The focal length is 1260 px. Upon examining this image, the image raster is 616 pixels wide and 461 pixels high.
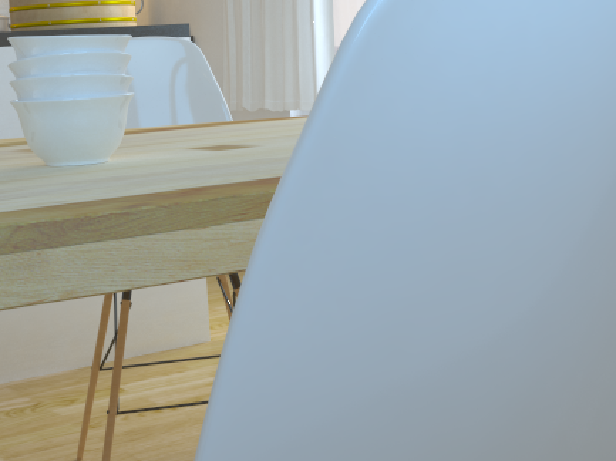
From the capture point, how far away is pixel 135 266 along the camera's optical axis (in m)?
1.04

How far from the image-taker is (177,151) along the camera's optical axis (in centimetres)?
164

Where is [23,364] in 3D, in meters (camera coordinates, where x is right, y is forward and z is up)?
(-0.78, 3.46, -0.37)

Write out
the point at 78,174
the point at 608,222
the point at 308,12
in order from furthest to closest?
the point at 308,12 > the point at 78,174 > the point at 608,222

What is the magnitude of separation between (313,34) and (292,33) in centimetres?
13

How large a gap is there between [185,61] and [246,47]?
2417mm

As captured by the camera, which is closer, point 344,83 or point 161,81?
point 344,83

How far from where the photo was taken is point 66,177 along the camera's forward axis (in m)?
1.37

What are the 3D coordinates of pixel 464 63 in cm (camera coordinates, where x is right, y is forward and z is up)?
(9, 69, 9)

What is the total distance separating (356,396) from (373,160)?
0.14m

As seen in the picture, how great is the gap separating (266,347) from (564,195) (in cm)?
20

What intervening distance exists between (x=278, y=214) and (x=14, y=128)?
2.83 meters

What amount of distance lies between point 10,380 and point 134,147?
184 cm

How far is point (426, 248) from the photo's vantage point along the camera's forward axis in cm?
72

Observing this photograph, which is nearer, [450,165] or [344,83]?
[344,83]

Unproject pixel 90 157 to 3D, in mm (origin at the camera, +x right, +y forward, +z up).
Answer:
(-262, 1507, 88)

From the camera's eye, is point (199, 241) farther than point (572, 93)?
Yes

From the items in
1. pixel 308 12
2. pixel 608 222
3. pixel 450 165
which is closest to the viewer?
pixel 450 165

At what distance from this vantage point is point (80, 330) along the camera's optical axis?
3.55 m

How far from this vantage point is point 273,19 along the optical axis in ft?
16.2

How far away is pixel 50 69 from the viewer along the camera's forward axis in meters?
1.47

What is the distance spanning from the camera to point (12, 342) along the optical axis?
3.44 metres

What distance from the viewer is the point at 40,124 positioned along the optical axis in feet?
4.86
